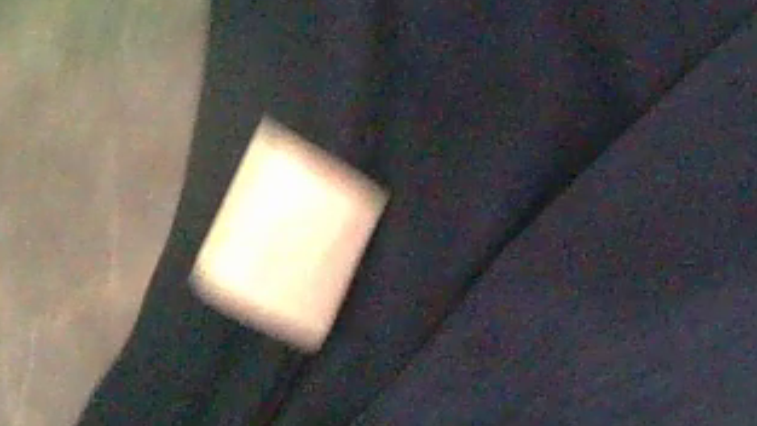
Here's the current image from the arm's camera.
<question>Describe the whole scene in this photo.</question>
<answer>A bright, pale square-shaped patch with softly blurred edges sits tilted against a very dark, nearly black area. A dark diagonal line runs across the right side, and a blurry beige-grey area fills the left edge. The image is grainy and out of focus.</answer>
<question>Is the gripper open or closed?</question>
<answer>Can't tell; no gripper is clearly visible</answer>
<question>What's the white label located at (291, 231)'s width? A rough figure will do. Reply in plain English.</question>
<answer>About 24 millimetres.</answer>
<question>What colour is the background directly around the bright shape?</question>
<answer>Very dark, nearly black</answer>
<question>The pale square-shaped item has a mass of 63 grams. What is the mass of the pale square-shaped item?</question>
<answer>63 grams</answer>
<question>the depth at the white label located at (291, 231)? A rough figure will do. Reply in plain English.</question>
<answer>About 153 millimetres from the camera.</answer>
